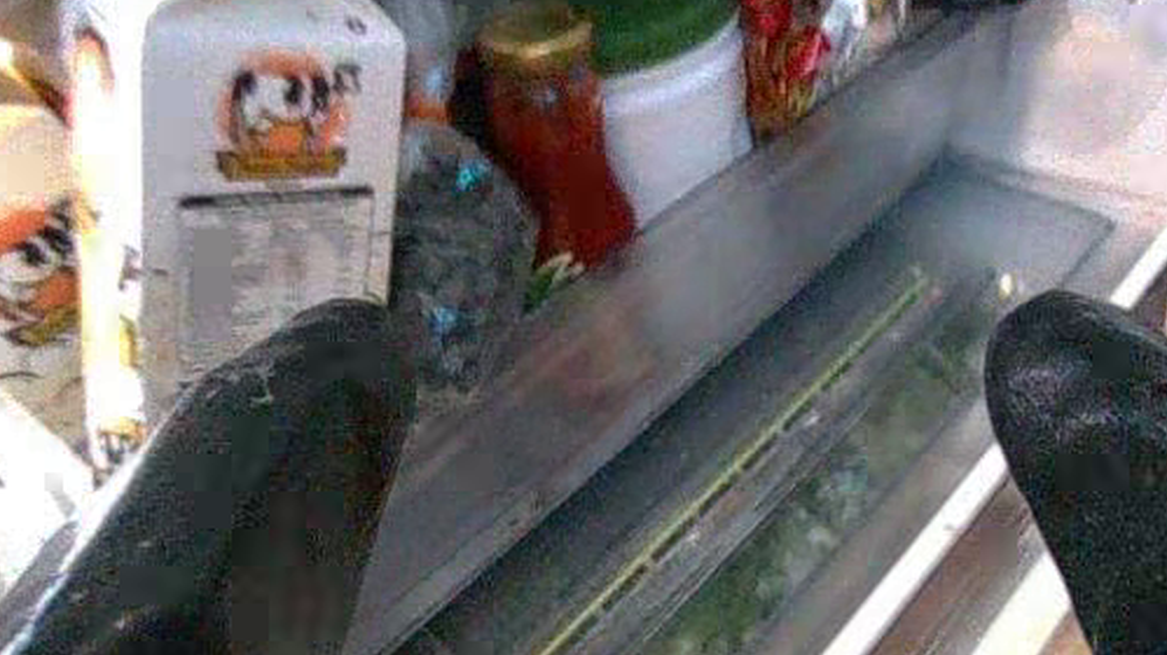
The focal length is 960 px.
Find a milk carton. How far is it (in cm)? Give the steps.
Location: (235, 71)
Edge pixels: (75, 168), (395, 148)
Size in the image = sqrt((395 - 75)**2 + (168 - 148)**2) = 321 px
Physical size ~ 8.2 cm
Distance from the camera = focal length * physical size / size in the image = 960 * 8.2 / 321 = 24.5 cm
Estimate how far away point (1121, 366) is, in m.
0.081
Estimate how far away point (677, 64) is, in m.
0.365
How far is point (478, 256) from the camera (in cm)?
31.0
